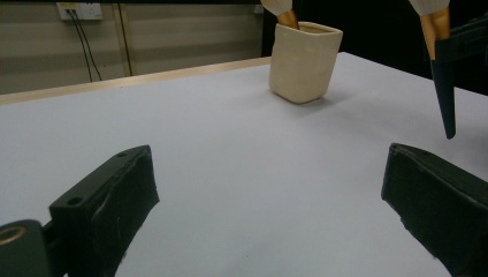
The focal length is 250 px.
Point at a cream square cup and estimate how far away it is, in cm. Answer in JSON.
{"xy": [305, 47], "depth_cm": 34.8}
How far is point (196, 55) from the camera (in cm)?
164.2
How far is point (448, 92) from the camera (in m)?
0.262
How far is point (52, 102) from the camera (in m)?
0.347
